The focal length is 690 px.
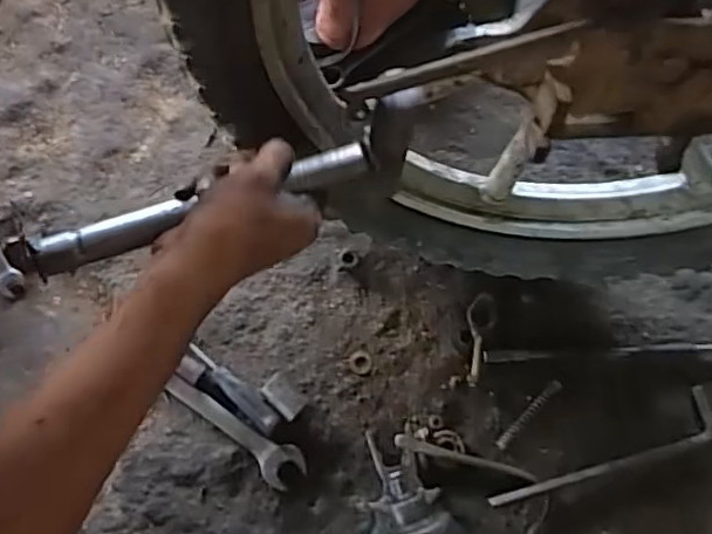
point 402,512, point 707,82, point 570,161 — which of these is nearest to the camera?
point 707,82

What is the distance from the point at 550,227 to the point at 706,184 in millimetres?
123

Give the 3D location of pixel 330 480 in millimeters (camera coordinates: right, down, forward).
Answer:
(-25, 190, 636)

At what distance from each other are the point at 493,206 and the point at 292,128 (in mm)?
199

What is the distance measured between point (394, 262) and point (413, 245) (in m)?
0.067

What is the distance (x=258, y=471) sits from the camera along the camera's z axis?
2.048ft

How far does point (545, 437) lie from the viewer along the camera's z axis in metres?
0.665

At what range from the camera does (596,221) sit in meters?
0.607

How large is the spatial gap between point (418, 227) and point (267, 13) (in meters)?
0.247

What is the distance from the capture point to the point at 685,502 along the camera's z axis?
2.197ft

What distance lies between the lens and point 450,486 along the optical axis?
0.641m

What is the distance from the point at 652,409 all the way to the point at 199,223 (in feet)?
1.565

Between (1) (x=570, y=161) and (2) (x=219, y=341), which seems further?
(1) (x=570, y=161)

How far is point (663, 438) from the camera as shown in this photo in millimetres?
673

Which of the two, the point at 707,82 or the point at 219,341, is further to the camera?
the point at 219,341

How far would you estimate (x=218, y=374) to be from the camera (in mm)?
638

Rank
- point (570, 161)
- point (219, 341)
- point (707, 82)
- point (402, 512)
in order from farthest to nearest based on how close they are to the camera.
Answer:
point (570, 161) → point (219, 341) → point (402, 512) → point (707, 82)

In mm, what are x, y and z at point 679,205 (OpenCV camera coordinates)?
(262, -52, 582)

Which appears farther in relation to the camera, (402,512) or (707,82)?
(402,512)

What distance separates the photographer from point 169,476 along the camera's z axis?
622 mm

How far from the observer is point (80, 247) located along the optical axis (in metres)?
0.437

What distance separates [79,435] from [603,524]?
1.591 ft

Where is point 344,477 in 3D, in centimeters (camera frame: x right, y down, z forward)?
(-1.2, 18.7, 63.7)
